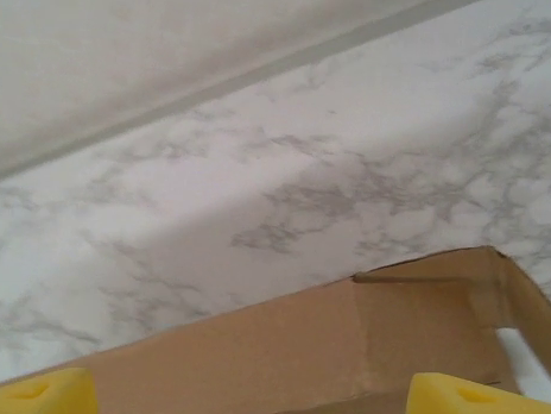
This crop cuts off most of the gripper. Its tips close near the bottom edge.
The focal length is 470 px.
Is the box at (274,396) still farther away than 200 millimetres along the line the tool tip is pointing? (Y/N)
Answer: N
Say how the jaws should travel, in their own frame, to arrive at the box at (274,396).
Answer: right 9 millimetres, down 73 millimetres and forward 70 millimetres
